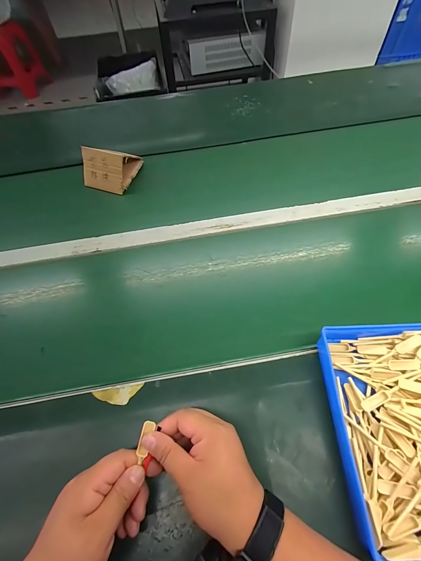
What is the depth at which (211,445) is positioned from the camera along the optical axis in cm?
26.6

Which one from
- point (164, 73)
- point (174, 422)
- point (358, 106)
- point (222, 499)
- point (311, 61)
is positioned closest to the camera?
point (222, 499)

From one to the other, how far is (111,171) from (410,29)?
7.540 feet

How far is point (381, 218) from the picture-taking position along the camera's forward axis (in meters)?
1.060

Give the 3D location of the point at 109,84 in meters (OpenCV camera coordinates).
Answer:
(-0.828, -1.601, 2.244)

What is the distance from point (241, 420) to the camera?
0.351m

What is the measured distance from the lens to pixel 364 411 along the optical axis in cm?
33.2

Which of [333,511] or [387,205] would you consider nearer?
[333,511]

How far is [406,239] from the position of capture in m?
1.036

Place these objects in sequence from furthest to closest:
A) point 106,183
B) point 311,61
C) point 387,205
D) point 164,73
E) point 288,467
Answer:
1. point 164,73
2. point 311,61
3. point 106,183
4. point 387,205
5. point 288,467

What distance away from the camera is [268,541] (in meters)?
0.234

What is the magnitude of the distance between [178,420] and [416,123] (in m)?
0.933

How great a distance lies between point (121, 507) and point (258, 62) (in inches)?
89.07

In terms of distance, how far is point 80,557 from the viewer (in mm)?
228

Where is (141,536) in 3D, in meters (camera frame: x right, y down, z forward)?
(-0.075, 0.276, 0.296)

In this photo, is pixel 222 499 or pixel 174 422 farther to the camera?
pixel 174 422

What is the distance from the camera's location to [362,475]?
29.9cm

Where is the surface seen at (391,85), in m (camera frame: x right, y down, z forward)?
(0.558, -0.602, 0.848)

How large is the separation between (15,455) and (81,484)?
0.176 meters

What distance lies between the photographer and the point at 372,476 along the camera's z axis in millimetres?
297

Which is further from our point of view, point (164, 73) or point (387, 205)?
point (164, 73)

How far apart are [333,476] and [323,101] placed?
34.36 inches

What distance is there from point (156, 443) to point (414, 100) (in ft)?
3.243
